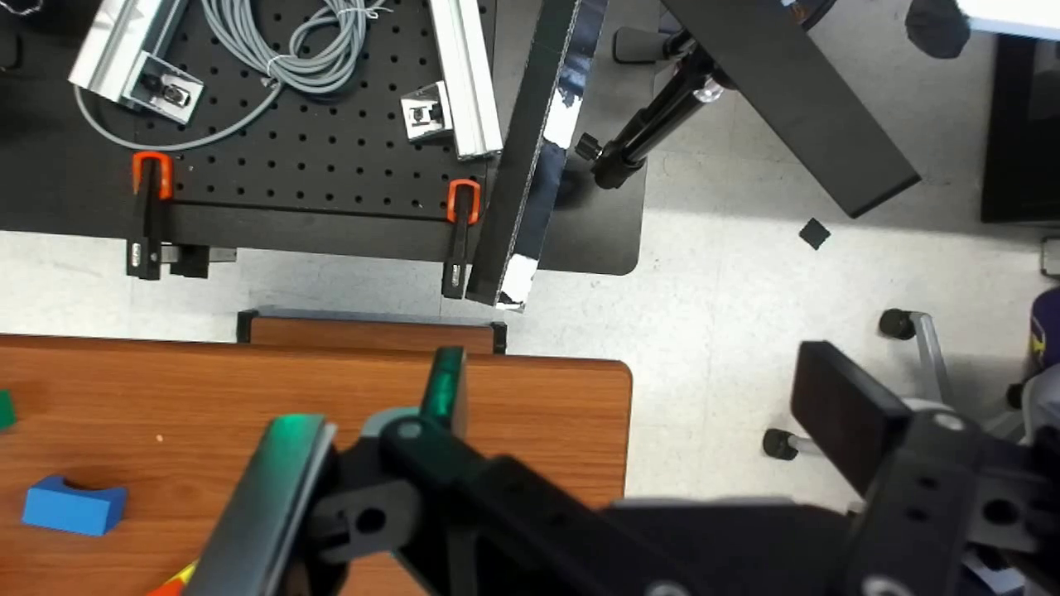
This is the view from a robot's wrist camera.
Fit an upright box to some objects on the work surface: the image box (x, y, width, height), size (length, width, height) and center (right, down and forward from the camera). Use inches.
blue toy block: [22, 475, 106, 61]; [2.6, 1.3, 1.3]; [-14.4, 6.6, 19.5] in

